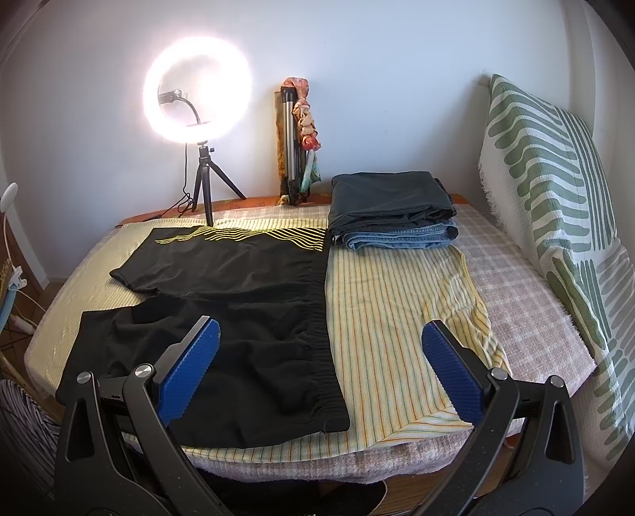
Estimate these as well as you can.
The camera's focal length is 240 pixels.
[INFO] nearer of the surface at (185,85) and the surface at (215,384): the surface at (215,384)
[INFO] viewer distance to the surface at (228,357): 26.9 cm
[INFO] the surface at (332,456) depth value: 18.0 cm
